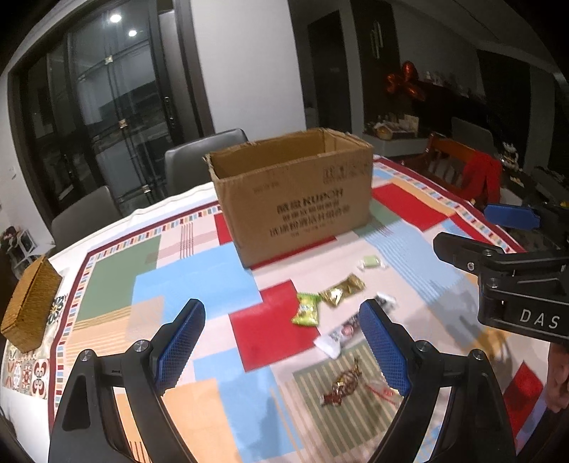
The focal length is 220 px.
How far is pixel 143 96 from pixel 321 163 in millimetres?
1393

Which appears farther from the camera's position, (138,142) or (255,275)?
(138,142)

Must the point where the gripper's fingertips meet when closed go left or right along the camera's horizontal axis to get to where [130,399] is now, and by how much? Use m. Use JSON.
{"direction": "left", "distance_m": 0.047}

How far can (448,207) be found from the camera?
1.261 ft

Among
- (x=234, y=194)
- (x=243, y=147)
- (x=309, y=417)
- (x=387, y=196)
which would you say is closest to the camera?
(x=309, y=417)

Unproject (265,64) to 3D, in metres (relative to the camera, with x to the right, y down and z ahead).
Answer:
(-0.098, -1.062, 0.993)

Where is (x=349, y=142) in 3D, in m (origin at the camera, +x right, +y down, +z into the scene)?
(0.115, -0.170, 0.336)

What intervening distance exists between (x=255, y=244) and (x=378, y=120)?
8.525ft

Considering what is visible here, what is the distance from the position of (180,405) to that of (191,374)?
0.044 meters

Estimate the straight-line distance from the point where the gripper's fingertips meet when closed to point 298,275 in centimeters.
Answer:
18.3

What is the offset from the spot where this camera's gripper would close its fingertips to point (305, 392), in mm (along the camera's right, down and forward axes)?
(25, 119, 55)

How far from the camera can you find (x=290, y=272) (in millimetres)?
319

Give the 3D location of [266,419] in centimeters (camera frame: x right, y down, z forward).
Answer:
(-1.6, 17.7, 16.6)

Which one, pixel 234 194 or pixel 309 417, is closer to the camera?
pixel 309 417

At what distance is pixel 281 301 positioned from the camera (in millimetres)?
280

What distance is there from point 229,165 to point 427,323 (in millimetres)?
393

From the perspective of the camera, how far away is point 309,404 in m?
0.174

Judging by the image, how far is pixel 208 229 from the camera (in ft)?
1.443

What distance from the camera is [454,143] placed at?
596 millimetres

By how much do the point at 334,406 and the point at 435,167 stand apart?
94.9 centimetres

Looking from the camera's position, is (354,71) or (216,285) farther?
(354,71)

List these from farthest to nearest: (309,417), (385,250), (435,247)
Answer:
(385,250) > (309,417) > (435,247)

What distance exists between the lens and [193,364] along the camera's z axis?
219mm

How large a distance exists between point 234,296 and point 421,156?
892 mm

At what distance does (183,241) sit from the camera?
1.380 ft

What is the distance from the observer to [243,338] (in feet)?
0.800

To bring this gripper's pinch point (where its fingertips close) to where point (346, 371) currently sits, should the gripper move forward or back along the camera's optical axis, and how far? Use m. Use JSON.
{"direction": "forward", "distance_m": 0.055}
